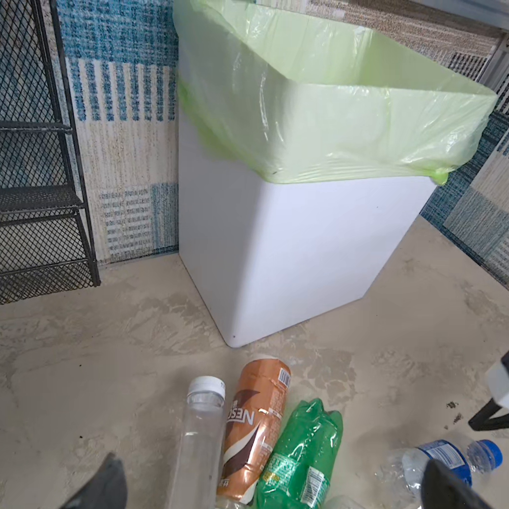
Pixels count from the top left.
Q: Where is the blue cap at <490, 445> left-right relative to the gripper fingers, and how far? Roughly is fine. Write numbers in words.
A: right twenty-six centimetres
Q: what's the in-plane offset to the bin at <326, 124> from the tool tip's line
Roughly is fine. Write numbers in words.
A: right four centimetres, up eight centimetres
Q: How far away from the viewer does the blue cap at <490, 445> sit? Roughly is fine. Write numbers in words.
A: thirty-nine centimetres
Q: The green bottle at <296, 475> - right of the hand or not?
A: yes
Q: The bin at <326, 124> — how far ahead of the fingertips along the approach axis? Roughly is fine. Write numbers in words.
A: twenty-one centimetres
